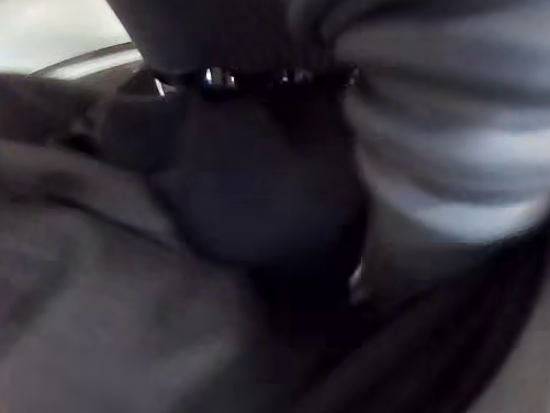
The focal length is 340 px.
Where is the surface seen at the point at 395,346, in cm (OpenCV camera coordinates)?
(2.6, 3.0, 7.2)

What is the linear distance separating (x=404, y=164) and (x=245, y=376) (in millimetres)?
57

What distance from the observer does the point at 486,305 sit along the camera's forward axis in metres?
0.068

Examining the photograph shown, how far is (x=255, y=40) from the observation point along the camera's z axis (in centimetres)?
7.7

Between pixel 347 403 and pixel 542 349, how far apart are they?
0.126 ft

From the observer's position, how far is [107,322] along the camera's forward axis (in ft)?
0.256

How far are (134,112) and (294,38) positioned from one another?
51 millimetres

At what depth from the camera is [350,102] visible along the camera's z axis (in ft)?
0.223

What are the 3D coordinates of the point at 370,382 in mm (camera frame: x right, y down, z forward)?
(20, 37, 71)

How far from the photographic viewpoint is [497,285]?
0.223 feet

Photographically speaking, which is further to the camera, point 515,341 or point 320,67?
point 320,67

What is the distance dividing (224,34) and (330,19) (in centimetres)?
2.7

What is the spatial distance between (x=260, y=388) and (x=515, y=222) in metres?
0.063

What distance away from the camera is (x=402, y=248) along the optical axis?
0.241 feet

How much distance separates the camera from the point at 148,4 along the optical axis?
0.238 feet

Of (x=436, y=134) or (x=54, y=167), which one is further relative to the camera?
(x=54, y=167)

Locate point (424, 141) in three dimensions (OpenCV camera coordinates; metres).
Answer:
(0.027, -0.012, 0.060)

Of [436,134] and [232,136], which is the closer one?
[436,134]

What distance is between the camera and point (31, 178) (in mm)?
91

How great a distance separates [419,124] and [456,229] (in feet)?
0.073

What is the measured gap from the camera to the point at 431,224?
6.7cm
